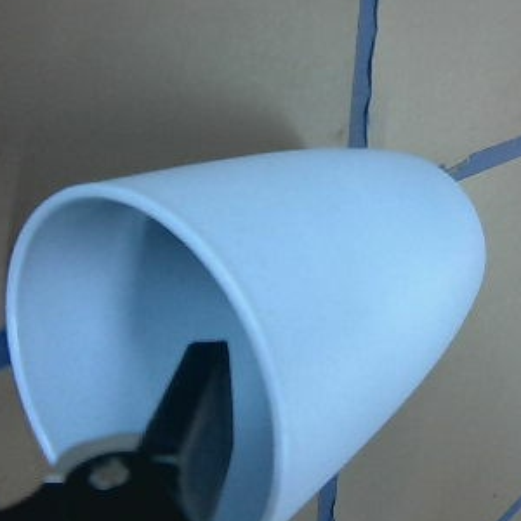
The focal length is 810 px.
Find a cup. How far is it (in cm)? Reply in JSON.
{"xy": [327, 261], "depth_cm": 15.8}
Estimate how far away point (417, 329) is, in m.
0.180
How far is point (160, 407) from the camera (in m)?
0.121
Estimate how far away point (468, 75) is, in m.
0.304
